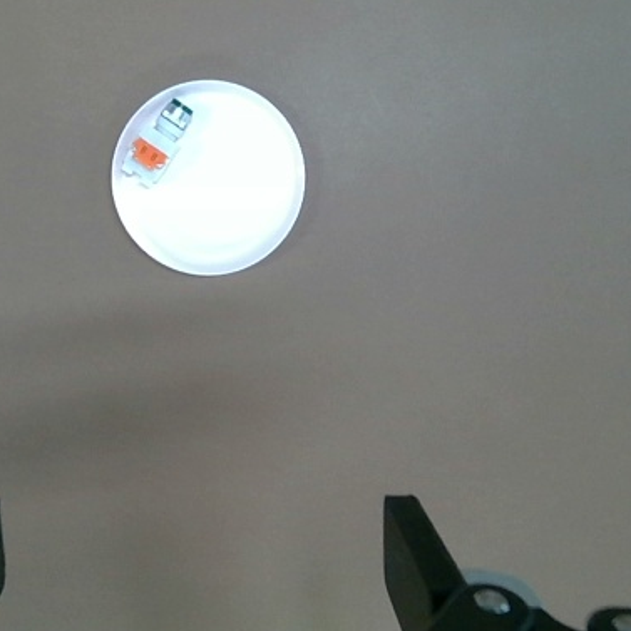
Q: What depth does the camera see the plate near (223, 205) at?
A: 63.1 cm
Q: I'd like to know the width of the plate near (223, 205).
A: 18.5 cm
